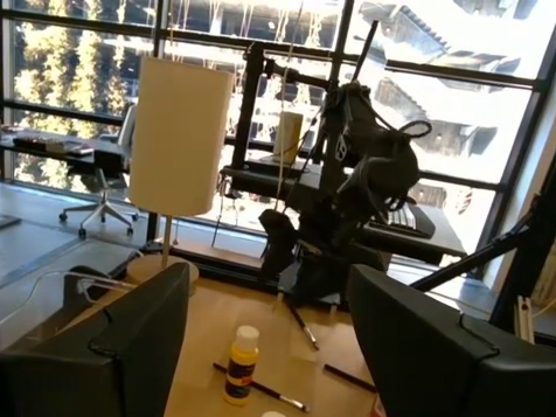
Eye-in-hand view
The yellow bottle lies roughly 38.4cm from the fingertips.
